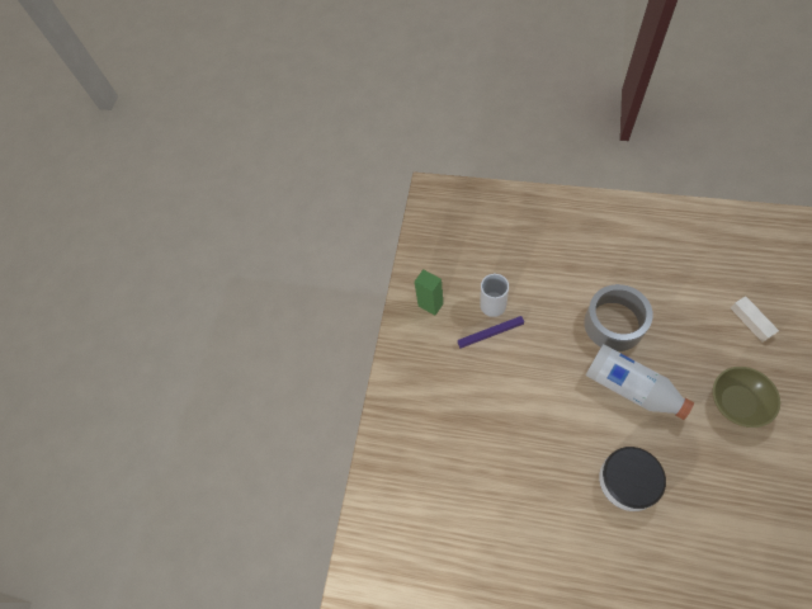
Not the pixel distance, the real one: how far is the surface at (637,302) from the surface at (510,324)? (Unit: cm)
20.0 cm.
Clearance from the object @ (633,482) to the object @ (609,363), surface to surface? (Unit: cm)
6.0 cm.
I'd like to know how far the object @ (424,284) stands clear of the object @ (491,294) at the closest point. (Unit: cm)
6.1 cm.
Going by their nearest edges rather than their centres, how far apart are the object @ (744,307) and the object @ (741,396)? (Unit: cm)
6.7 cm.
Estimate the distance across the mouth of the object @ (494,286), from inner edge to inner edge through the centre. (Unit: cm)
3.9 cm.
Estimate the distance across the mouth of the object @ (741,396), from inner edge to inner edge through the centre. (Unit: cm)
8.6 cm.
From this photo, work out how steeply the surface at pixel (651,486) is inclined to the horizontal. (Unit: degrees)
0°.
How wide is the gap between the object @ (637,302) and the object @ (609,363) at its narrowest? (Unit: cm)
0.9 cm.
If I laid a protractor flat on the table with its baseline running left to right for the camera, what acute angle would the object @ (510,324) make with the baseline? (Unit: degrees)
20°.
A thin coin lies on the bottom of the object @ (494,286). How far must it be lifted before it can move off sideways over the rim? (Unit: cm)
6.0 cm.
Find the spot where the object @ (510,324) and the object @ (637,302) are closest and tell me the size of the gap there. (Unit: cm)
9.6 cm.
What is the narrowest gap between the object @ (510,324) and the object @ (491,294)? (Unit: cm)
1.8 cm.
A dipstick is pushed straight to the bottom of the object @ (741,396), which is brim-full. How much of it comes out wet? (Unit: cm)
2.6 cm.
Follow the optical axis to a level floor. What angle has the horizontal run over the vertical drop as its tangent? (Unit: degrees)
26°.
